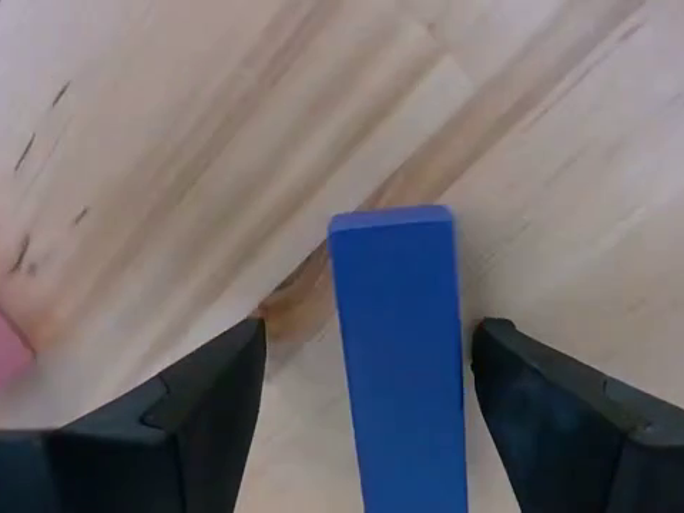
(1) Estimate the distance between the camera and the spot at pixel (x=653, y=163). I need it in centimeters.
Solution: approximately 8.7 cm
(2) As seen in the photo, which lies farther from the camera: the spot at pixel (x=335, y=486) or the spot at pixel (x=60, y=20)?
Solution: the spot at pixel (x=335, y=486)
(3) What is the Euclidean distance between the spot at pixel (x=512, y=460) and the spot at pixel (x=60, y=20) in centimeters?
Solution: approximately 12.3 cm
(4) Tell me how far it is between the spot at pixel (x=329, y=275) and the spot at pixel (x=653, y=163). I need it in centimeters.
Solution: approximately 6.6 cm
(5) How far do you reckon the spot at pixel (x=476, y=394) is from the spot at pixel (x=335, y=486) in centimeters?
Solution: approximately 4.9 cm
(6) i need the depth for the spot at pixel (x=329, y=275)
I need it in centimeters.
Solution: approximately 10.2 cm
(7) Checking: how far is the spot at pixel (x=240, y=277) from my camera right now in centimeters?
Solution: approximately 10.5 cm
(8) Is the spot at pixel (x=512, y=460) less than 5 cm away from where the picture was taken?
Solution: no
